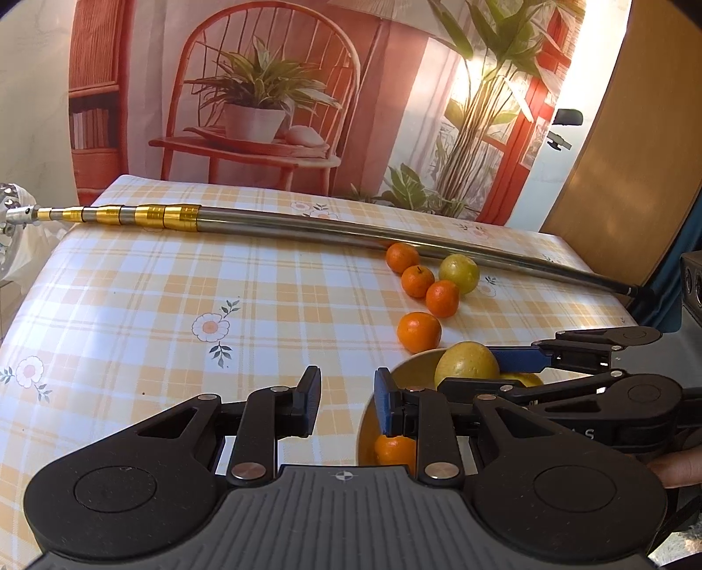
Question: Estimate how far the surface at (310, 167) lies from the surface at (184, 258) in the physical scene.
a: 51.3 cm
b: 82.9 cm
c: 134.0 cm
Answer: a

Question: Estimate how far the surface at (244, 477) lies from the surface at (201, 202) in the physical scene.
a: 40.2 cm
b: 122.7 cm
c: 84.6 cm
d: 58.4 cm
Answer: a

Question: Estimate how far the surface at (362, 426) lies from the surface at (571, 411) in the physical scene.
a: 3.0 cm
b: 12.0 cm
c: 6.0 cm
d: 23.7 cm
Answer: b

